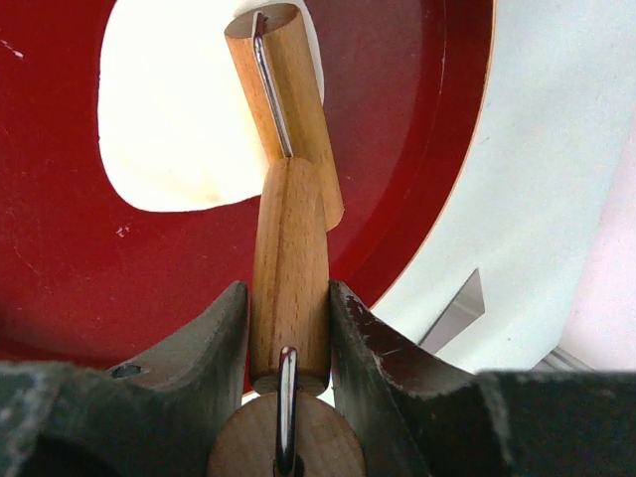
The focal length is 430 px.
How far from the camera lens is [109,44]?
147 mm

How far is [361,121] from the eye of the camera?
23.9cm

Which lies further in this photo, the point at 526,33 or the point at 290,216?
the point at 526,33

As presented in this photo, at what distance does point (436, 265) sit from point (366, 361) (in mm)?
298

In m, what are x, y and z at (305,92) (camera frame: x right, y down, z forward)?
(-0.005, -0.057, 0.167)

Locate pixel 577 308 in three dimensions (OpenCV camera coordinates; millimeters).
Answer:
(380, 103, 651)

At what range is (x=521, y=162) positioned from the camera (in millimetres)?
366

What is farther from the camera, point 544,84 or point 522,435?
point 544,84

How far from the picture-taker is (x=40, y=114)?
14.5cm

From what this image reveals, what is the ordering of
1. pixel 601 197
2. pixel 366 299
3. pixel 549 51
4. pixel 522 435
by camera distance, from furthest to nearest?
pixel 601 197 → pixel 549 51 → pixel 366 299 → pixel 522 435

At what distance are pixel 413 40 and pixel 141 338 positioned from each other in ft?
0.705

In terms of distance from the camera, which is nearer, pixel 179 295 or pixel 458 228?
pixel 179 295

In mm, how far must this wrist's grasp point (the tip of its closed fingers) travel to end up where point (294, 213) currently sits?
27

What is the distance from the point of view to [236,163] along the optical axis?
202 mm

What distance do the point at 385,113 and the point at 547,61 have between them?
0.159 meters

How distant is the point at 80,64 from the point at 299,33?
0.079m

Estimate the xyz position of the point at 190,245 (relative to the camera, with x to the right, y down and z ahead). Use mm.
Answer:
(-64, 4, 209)

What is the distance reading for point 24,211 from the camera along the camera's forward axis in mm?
156

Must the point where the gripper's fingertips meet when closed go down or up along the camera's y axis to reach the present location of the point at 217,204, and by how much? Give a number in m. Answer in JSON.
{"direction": "up", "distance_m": 0.035}

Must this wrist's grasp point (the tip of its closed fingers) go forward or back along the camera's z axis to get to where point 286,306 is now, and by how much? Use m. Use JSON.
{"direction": "back", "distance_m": 0.028}

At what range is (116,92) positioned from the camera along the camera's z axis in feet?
0.509

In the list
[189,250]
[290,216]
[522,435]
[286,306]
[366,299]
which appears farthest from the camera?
[366,299]

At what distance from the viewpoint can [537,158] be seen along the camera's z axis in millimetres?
379

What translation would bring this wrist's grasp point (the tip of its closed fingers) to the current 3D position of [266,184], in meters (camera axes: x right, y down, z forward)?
(-0.009, -0.039, 0.016)

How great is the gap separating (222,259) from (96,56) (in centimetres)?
11.3

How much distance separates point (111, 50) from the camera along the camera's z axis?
148 millimetres

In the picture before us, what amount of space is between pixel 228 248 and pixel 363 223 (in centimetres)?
9.6
